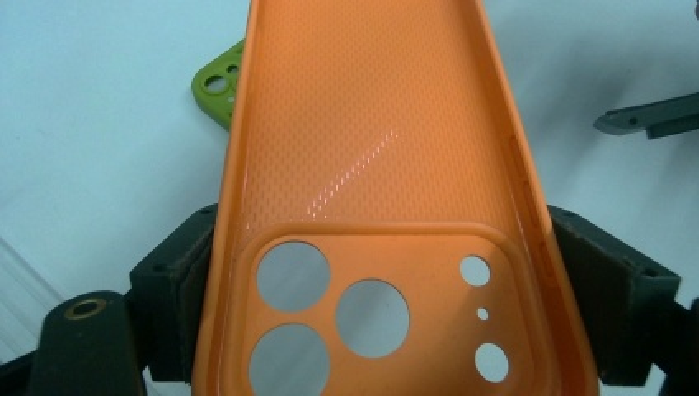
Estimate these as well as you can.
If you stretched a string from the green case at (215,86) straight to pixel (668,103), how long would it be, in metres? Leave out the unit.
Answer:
0.227
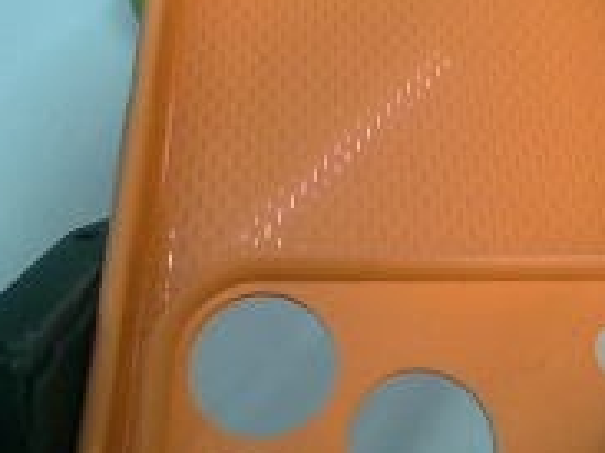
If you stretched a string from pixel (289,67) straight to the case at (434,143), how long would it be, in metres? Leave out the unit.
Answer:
0.023
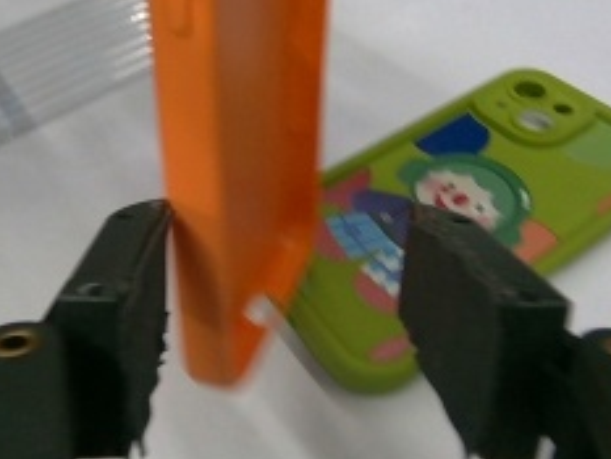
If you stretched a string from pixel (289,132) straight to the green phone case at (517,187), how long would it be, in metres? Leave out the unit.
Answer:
0.094
